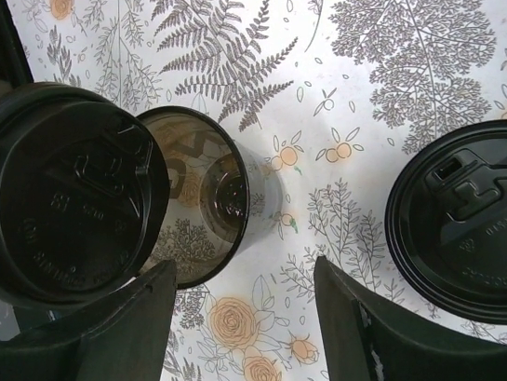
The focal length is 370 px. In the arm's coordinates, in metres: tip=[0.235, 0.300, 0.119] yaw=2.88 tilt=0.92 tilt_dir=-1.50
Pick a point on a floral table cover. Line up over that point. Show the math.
Floral table cover: pixel (334, 84)
Going straight down, the gripper lands at: (309, 246)
Offset right in the picture ≈ 0.018 m
Offset up in the picture ≈ 0.104 m
Picture right, in the arm's axes = (cos(yaw), sin(yaw)) = (cos(2.88), sin(2.88)) = (-0.966, 0.259)
Picture up, in the arm's axes = (-sin(yaw), cos(yaw)) = (-0.259, -0.966)
Move = offset right × picture right + offset up × picture up = 0.018 × (-0.966, 0.259) + 0.104 × (-0.259, -0.966) = (-0.044, -0.096) m
Goal = tip + move = (0.235, 0.300) + (-0.044, -0.096) = (0.191, 0.204) m
Distance to move = √((-0.044)² + (-0.096)²) = 0.106 m
Lined up before the move (within 0.02 m)? 0.106 ≥ 0.02, so no
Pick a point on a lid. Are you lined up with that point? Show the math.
Lid: pixel (466, 216)
Going straight down, the gripper lands at: (309, 246)
Offset right in the picture ≈ 0.088 m
Offset up in the picture ≈ 0.020 m
Picture right, in the arm's axes = (cos(yaw), sin(yaw)) = (cos(2.88), sin(2.88)) = (-0.966, 0.259)
Picture up, in the arm's axes = (-sin(yaw), cos(yaw)) = (-0.259, -0.966)
Move = offset right × picture right + offset up × picture up = 0.088 × (-0.966, 0.259) + 0.020 × (-0.259, -0.966) = (-0.090, 0.003) m
Goal = tip + move = (0.235, 0.300) + (-0.090, 0.003) = (0.145, 0.303) m
Distance to move = √((-0.090)² + 0.003²) = 0.090 m
Lined up (within 0.02 m)? 0.090 ≥ 0.02, so no
